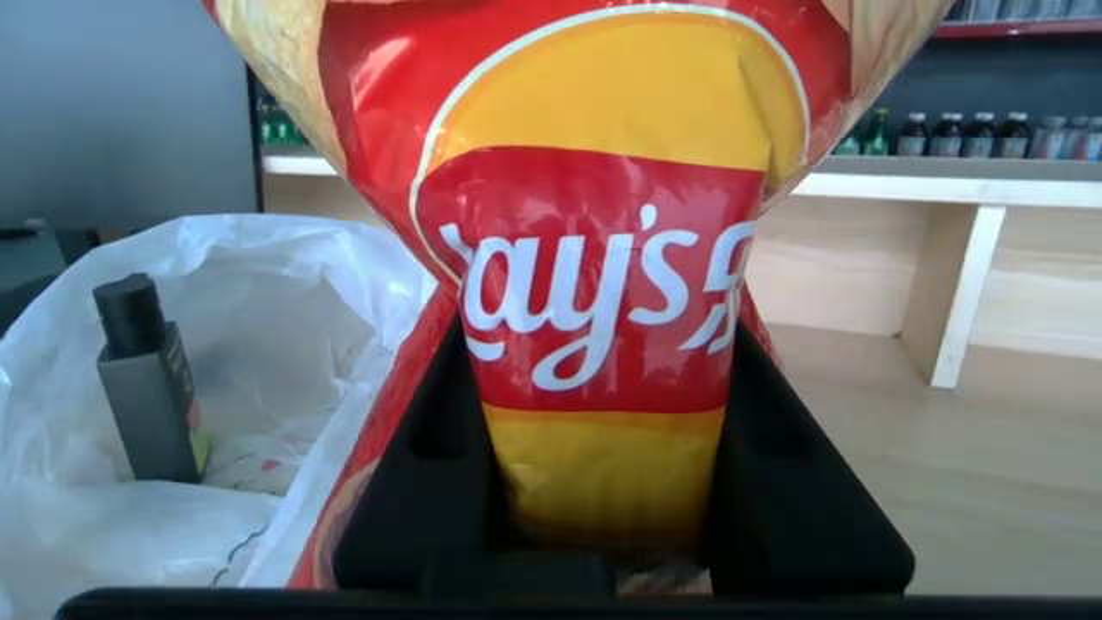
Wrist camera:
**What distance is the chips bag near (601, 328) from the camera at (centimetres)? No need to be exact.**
7 cm

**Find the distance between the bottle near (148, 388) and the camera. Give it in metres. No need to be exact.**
0.36 m

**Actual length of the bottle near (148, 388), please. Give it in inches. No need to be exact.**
5 in

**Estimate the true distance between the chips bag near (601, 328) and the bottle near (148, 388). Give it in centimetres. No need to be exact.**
40 cm

